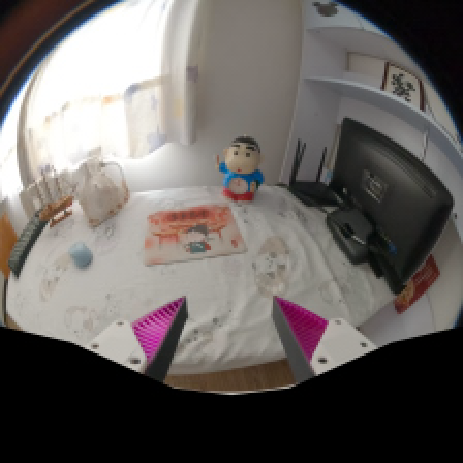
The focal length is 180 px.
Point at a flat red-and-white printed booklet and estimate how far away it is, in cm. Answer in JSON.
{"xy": [193, 232], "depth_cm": 49.3}
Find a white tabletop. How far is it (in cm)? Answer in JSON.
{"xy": [228, 286], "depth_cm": 38.7}
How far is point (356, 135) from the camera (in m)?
0.415
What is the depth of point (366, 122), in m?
0.534
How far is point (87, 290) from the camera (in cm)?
30.8
